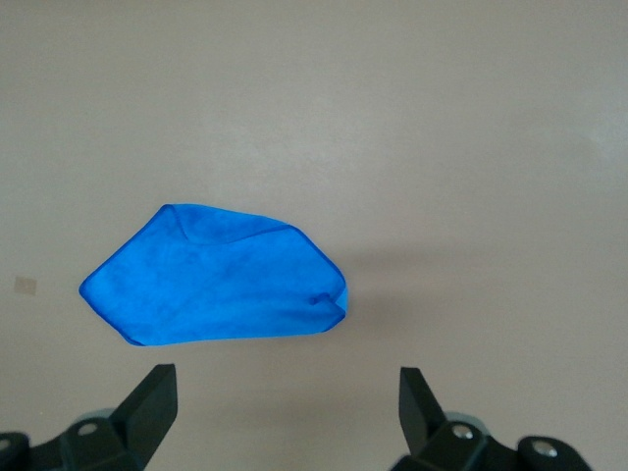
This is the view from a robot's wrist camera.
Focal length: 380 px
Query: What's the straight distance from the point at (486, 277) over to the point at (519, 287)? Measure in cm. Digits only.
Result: 5.4
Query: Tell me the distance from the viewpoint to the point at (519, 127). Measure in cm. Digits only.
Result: 53.6
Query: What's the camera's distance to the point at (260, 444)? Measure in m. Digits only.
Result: 0.576
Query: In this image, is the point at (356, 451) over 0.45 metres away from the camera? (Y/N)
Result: Y.
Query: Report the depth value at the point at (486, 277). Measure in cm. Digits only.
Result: 55.8
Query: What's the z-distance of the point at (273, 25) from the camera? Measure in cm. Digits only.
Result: 51.2
